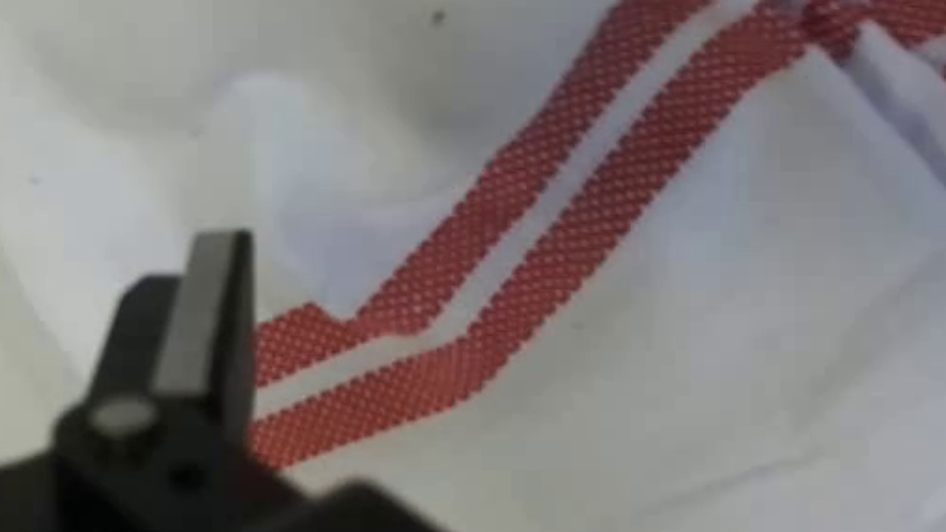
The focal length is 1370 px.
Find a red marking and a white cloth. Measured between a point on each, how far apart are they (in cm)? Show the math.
Red marking: at (407, 391), depth ~ 25.0 cm
White cloth: at (523, 12), depth ~ 21.9 cm
Offset in the image plane ~ 6.9 cm
Depth offset = 25.0 - 21.9 = 3.1 cm
Straight-line distance = sqrt(offset in the image plane**2 + depth offset**2) = sqrt(6.9**2 + 3.1**2) = 7.6 cm
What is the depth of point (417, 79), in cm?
22.8
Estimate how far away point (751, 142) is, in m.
0.221
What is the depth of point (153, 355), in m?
0.132
